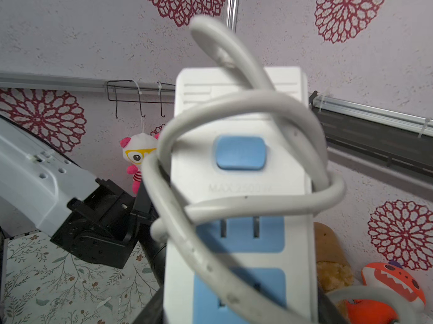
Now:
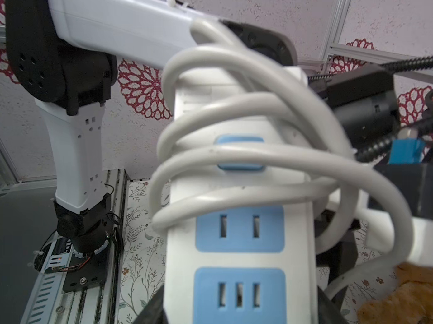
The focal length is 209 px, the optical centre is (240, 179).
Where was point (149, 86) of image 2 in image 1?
[26, 122]
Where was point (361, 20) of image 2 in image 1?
hidden
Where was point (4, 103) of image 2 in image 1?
out of view
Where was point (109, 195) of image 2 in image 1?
out of view
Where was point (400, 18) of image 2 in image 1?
[270, 58]
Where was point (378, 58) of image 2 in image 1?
hidden
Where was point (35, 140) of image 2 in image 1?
out of view
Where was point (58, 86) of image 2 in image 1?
moved
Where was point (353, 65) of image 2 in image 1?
hidden
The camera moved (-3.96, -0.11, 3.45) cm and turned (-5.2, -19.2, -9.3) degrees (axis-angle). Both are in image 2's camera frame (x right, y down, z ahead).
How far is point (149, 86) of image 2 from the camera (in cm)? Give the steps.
In image 1: (26, 122)
Lens distortion: small, but non-square pixels can throw off triangulation
Depth ≈ 64.1 cm
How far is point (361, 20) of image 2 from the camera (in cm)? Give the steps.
In image 1: hidden, so can't triangulate
Depth ≈ 66.1 cm
